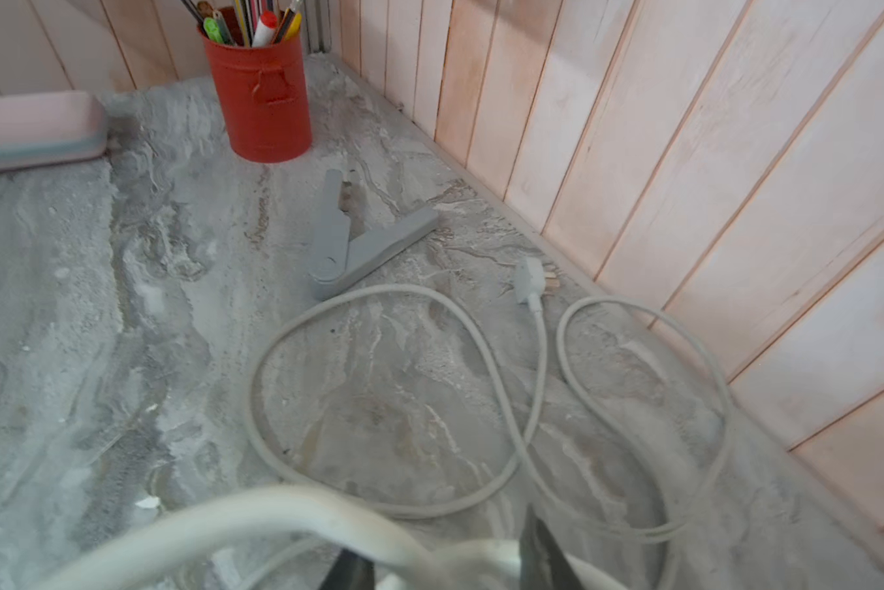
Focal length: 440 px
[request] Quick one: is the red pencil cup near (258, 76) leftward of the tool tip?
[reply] Yes.
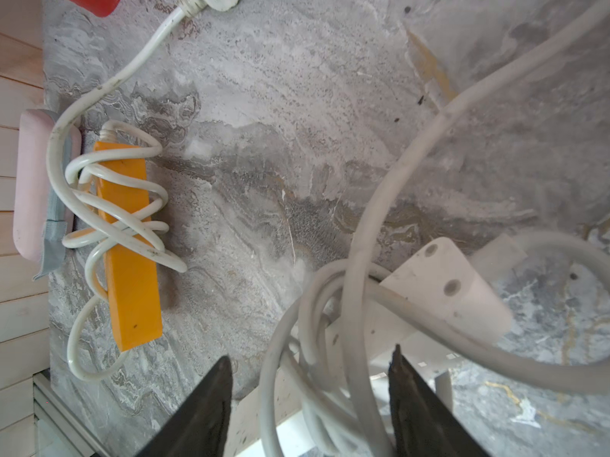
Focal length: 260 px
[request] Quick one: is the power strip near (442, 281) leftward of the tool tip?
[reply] No.
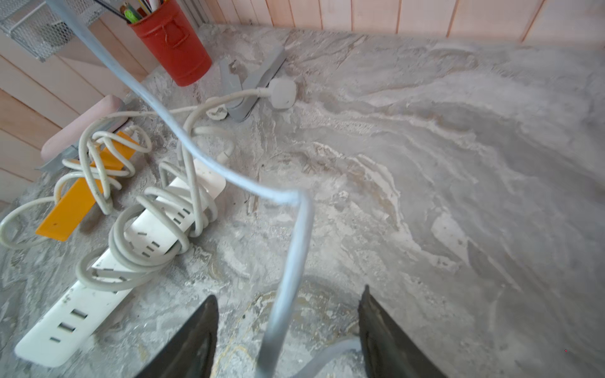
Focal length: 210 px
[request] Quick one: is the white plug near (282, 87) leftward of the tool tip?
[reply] Yes.
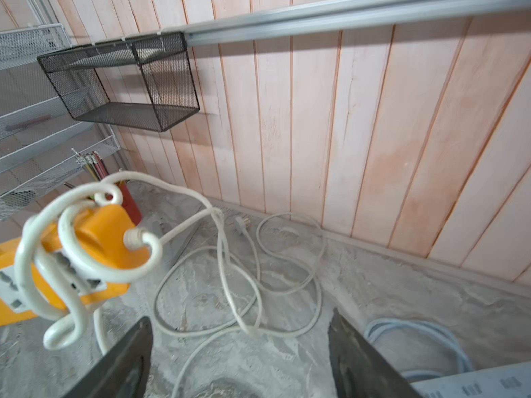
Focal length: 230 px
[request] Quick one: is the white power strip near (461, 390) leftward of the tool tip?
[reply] No.
